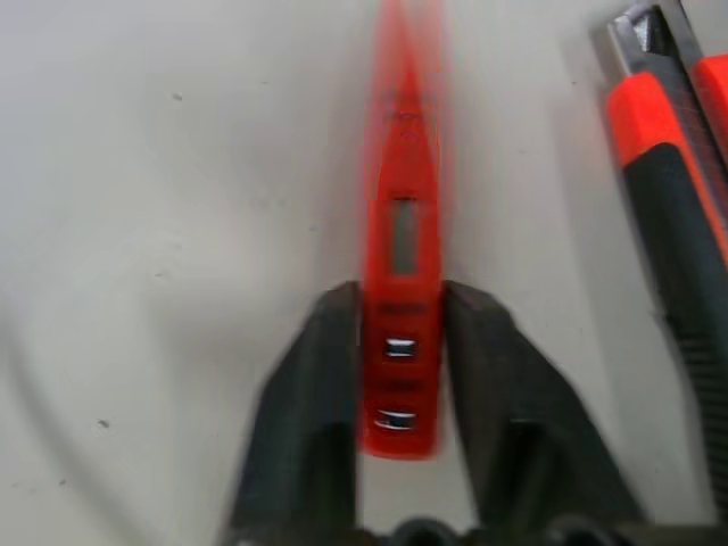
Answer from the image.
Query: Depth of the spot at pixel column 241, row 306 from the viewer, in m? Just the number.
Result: 0.098
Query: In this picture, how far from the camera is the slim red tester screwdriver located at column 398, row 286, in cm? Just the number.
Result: 9.2
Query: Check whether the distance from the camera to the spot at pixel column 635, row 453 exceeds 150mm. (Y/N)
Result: N
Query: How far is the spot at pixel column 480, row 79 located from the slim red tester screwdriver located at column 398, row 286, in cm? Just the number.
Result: 5.5
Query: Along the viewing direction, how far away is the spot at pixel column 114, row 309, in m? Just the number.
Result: 0.100
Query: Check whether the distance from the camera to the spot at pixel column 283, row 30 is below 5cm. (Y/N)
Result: N
